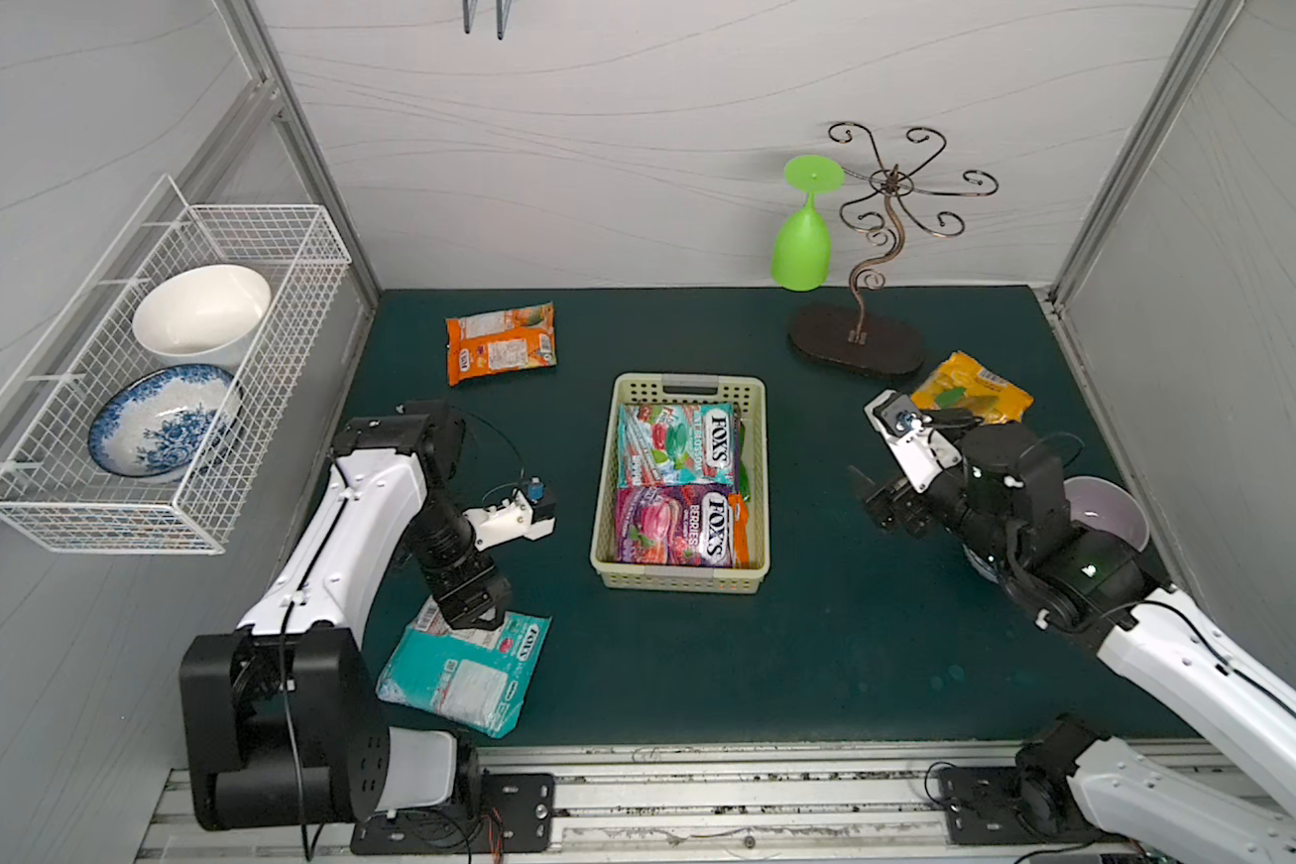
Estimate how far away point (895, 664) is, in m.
0.852
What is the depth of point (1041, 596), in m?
0.540
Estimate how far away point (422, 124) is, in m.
1.022
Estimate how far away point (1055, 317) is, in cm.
125.6
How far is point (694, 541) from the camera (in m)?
0.896
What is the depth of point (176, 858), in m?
0.725
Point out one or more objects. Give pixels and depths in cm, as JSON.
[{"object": "teal candy bag back side", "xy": [479, 678], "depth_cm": 81.8}, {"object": "purple Fox's berries candy bag", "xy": [680, 525], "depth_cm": 90.7}, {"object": "pale green plastic basket", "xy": [682, 481], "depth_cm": 94.2}, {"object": "teal Fox's mint candy bag", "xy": [661, 444], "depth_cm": 97.0}, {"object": "orange Fox's candy bag", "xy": [484, 342], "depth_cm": 114.7}, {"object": "blue patterned plate bowl", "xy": [162, 422], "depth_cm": 66.2}]
